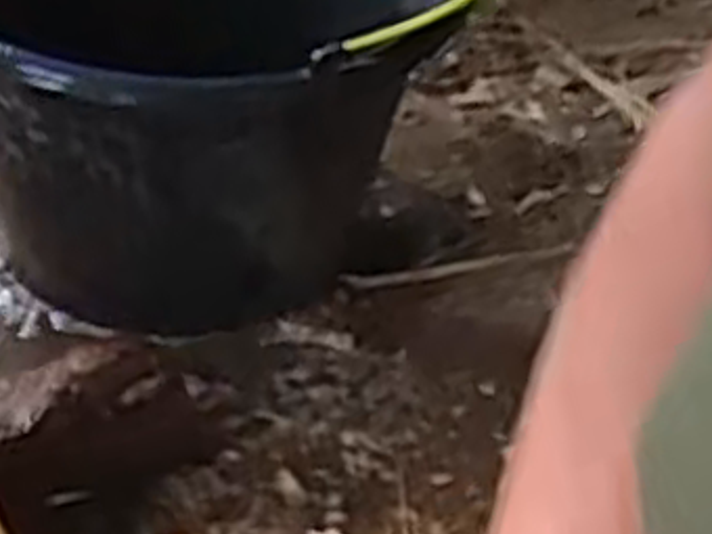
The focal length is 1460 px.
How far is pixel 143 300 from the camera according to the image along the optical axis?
72.2 cm

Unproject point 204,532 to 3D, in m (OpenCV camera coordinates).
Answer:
(-0.068, 0.119, 0.655)

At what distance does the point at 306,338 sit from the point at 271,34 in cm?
16.6

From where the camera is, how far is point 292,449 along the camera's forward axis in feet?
2.307

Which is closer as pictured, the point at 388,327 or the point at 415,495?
the point at 415,495

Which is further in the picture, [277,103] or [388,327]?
[388,327]

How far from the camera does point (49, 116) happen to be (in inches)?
25.20

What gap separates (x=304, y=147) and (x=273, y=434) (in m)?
0.145

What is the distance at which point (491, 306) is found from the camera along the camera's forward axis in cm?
80.2

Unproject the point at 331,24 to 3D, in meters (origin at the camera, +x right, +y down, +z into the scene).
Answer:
(-0.013, -0.133, 0.796)

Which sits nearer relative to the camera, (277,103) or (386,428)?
(277,103)

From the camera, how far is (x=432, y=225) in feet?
2.793

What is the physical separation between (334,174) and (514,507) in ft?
0.972

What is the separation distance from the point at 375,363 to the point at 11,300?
7.65 inches

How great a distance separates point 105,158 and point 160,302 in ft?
0.362

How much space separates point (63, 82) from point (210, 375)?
0.192 metres

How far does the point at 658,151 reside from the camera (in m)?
0.437

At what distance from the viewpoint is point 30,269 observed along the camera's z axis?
727mm

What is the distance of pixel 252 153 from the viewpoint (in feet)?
2.126

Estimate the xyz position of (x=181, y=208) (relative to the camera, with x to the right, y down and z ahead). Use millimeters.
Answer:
(-80, -27, 665)

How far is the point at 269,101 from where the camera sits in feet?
2.047
